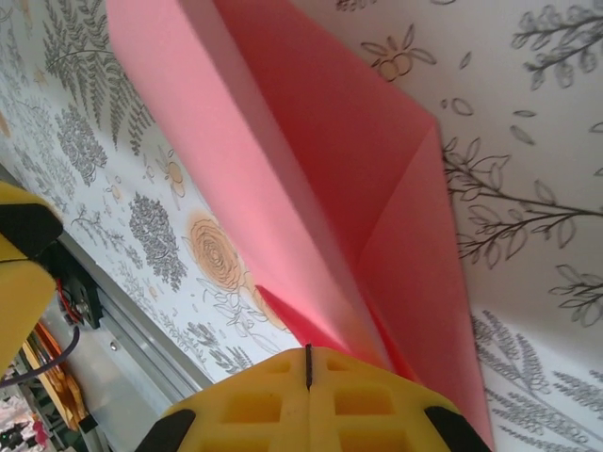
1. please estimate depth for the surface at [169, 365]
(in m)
Approximately 0.293 metres
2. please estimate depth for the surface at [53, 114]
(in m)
Approximately 0.254 metres
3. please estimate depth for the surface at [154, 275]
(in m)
Approximately 0.242 metres
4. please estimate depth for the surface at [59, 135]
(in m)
Approximately 0.261 metres
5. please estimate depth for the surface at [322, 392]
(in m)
Approximately 0.068 metres
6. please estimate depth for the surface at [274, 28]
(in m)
Approximately 0.101 metres
